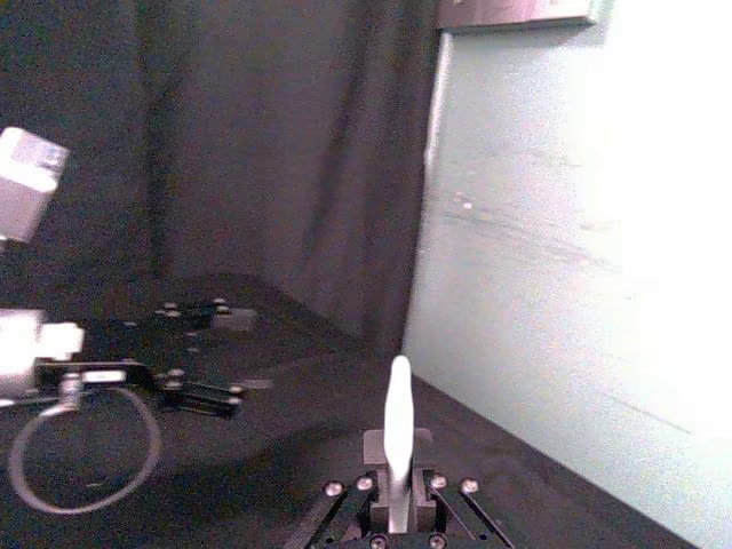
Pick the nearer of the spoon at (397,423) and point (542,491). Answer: The spoon at (397,423)
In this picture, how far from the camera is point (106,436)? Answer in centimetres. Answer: 40.4 cm
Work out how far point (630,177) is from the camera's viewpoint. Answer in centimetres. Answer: 64.1 cm
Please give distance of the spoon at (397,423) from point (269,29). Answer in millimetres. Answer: 752 mm
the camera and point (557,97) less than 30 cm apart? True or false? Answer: False
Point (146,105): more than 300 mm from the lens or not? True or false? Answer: True
